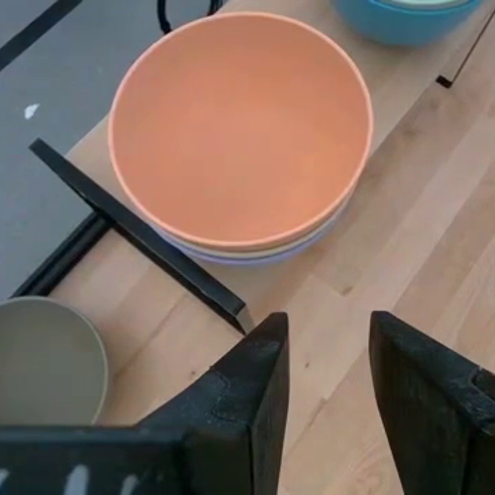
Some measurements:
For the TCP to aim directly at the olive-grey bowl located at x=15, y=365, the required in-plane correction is 28.1 cm to the left and 19.3 cm down.
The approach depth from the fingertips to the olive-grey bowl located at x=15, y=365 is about 26.6 cm.
